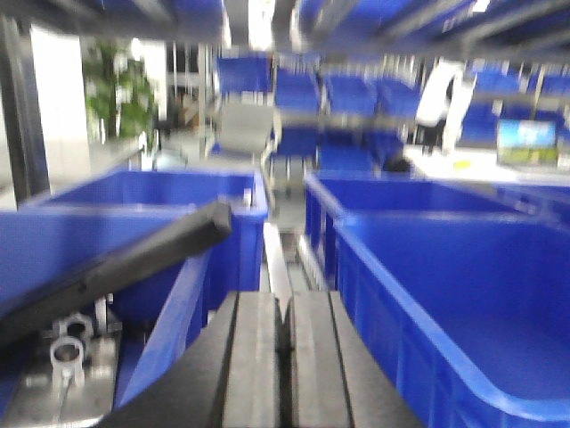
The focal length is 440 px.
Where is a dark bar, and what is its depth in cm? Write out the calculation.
Pixel: (117, 268)
Endpoints: (105, 256), (121, 288)
Apparent size = sqrt((121 - 105)**2 + (288 - 256)**2) = 36 px
Physical size ~ 4.0 cm
Depth = focal length * physical size / apparent size = 440 * 4.0 / 36 = 48.9 cm
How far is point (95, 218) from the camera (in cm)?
57.3
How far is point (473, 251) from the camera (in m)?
0.658
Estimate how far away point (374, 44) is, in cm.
87.3
